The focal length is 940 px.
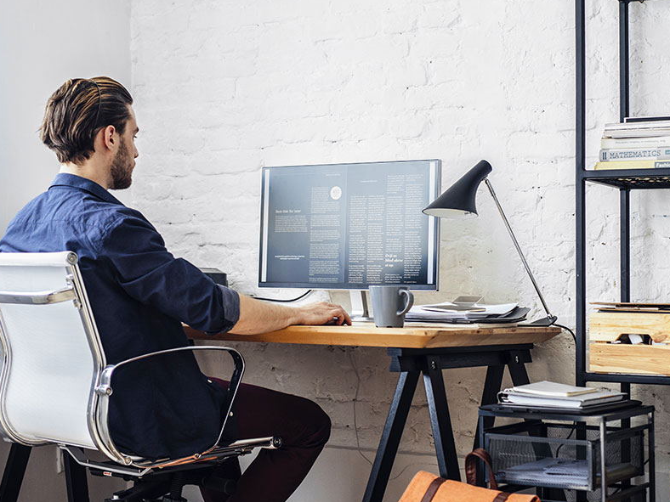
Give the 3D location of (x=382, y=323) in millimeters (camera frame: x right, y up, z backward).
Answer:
(112, -171, -2222)

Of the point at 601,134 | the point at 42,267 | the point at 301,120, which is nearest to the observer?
the point at 42,267

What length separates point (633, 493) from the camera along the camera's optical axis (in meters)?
2.05

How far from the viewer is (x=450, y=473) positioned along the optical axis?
6.95 ft

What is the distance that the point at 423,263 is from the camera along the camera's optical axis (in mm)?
2528

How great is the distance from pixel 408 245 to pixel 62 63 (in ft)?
4.26

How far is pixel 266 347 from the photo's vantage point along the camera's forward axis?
303 centimetres

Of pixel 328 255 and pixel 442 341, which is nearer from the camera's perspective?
pixel 442 341

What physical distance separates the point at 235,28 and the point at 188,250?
75 centimetres

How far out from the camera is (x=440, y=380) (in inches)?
84.3

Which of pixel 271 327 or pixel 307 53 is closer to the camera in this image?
pixel 271 327

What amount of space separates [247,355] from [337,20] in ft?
3.61

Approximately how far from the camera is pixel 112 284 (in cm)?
194

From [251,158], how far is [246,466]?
994 mm

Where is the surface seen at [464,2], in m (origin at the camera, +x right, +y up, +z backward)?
(0.38, 0.73, -2.75)

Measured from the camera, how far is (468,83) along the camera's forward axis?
273 cm

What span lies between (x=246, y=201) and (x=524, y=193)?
93cm

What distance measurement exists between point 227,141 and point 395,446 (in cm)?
131

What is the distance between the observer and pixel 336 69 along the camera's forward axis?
293cm

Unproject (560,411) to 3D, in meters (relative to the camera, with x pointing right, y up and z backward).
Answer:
(0.48, -0.34, -2.00)

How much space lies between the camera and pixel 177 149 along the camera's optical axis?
319cm

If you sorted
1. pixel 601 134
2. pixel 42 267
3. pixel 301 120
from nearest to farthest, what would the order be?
pixel 42 267 → pixel 601 134 → pixel 301 120

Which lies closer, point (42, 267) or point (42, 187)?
point (42, 267)
